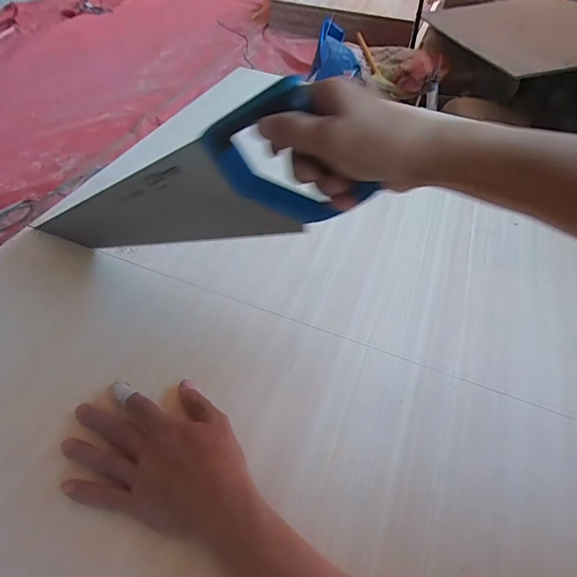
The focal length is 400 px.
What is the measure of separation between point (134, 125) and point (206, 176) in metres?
2.096

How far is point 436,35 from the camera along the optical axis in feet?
6.205

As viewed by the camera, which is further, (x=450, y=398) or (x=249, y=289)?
(x=249, y=289)

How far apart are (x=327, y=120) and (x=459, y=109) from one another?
4.479 feet

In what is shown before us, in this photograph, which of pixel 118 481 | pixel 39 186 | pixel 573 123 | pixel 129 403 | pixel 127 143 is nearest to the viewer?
pixel 118 481

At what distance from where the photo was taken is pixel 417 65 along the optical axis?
190.4cm

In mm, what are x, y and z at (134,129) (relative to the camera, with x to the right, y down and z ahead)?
(-853, -876, 2201)

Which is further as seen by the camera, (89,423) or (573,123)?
(573,123)

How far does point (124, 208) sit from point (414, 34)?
2463mm

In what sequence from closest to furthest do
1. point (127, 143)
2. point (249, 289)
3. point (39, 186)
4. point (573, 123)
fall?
point (249, 289), point (573, 123), point (39, 186), point (127, 143)

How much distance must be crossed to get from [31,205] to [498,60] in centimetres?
191.7

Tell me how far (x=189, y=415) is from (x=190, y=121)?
0.677 meters

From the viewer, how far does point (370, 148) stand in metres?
0.306

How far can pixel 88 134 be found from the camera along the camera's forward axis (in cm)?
207.9

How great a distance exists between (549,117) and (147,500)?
1648 mm

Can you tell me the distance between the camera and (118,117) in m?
2.206

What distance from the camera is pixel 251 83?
100.4cm

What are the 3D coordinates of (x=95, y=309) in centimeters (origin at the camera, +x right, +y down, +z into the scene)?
(-26.0, 2.9, 53.7)

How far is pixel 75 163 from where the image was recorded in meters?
1.960

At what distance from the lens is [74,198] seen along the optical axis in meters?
0.693

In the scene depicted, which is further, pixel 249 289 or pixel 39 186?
pixel 39 186

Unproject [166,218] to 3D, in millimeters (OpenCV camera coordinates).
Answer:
(-149, -86, 487)

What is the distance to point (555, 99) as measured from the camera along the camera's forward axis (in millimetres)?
1327
